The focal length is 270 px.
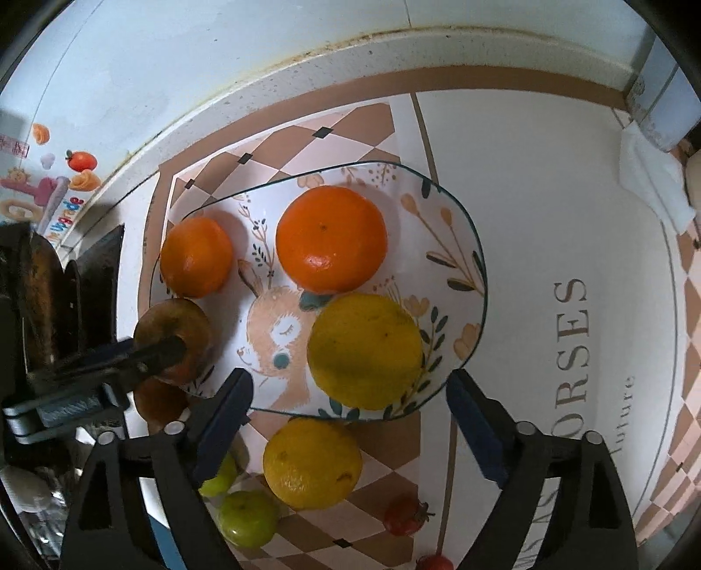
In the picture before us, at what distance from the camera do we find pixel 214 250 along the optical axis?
0.173 meters

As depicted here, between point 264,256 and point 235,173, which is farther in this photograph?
point 235,173

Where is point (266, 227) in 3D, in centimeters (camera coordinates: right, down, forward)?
(-6.3, -5.4, 19.6)

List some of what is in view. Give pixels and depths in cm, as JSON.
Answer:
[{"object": "brownish-green apple", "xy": [175, 315], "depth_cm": 15.8}, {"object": "yellow lemon", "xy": [365, 350], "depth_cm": 11.4}]

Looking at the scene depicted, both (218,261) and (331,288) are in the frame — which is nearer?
(331,288)

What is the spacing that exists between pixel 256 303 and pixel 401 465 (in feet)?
0.520

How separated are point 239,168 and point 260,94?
0.271ft

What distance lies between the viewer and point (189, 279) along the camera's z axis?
16.8cm

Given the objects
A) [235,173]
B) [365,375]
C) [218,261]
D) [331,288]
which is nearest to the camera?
[365,375]

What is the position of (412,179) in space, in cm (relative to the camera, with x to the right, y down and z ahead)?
(3.8, -7.1, 14.8)

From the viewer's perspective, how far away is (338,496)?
124mm

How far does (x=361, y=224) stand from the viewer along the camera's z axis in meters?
0.130

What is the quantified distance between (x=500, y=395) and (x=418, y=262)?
10.2 cm

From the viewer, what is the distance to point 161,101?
0.591 feet

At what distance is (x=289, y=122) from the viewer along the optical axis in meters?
0.215

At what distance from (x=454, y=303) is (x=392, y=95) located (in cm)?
18.6

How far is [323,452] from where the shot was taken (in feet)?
0.418

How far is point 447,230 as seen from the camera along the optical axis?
0.480ft
